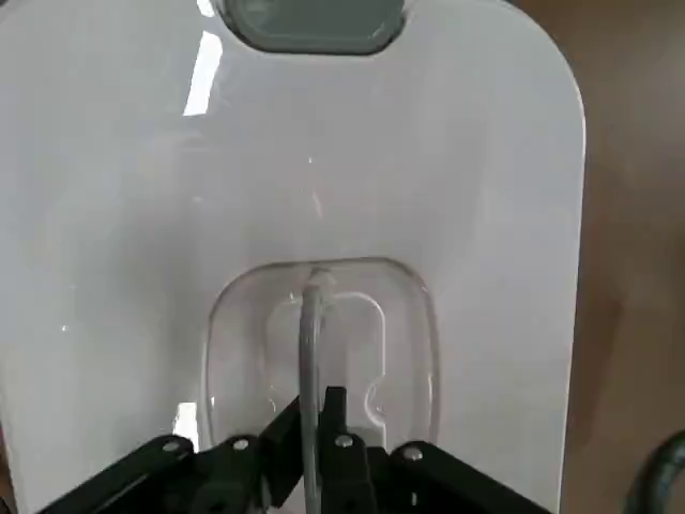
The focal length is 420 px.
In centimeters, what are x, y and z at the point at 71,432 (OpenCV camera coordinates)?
(-11.2, 7.1, 16.9)

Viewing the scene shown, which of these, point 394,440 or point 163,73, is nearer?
point 163,73

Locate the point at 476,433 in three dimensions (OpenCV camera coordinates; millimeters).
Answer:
(64, 84, 200)

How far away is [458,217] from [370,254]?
0.146ft

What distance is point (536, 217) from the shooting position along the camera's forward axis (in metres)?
0.196

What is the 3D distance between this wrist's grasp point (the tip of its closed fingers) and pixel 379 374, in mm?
33

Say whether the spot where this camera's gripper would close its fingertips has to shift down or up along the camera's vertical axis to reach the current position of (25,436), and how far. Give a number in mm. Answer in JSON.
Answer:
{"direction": "down", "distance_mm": 20}

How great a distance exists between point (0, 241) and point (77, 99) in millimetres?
63

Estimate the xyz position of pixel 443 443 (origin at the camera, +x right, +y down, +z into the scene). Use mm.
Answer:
(48, 88, 197)

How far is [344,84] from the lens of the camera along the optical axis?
0.542 ft

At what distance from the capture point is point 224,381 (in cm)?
16.9

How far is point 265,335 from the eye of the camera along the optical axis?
6.69 inches

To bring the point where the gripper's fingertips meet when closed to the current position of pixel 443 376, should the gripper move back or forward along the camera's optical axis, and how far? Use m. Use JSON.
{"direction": "forward", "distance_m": 0.035}

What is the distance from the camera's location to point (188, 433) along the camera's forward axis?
0.550 ft

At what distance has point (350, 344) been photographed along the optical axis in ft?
0.569

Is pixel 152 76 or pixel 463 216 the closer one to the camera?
pixel 152 76

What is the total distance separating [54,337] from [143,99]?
0.335 feet

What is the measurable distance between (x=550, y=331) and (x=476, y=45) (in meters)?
0.140

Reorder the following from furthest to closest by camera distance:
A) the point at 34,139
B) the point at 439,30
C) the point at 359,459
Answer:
1. the point at 439,30
2. the point at 34,139
3. the point at 359,459

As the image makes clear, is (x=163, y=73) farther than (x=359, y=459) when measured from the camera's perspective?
Yes

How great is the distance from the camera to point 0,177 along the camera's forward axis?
156 mm

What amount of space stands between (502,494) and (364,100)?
14.2 cm

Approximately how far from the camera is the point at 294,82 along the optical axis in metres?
0.163

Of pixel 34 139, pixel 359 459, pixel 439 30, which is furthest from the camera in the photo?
pixel 439 30

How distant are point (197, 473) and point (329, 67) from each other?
145 mm

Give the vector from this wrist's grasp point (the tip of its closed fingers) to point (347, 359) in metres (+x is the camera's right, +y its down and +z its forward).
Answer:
(0.010, -0.013, 0.018)

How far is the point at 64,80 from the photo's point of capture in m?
0.155
